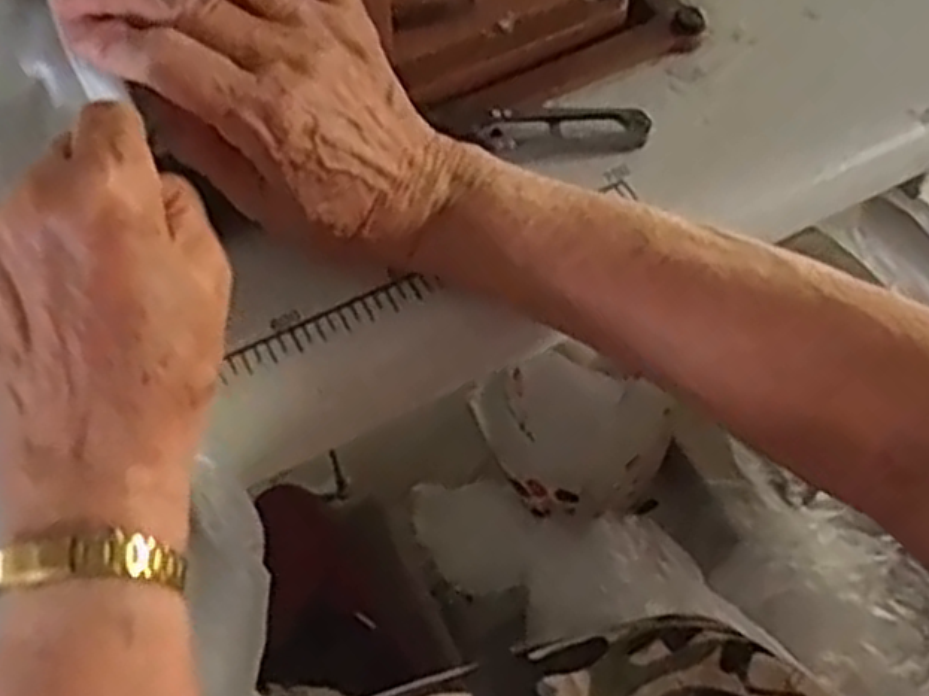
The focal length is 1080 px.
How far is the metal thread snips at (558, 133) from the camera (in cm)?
46.3
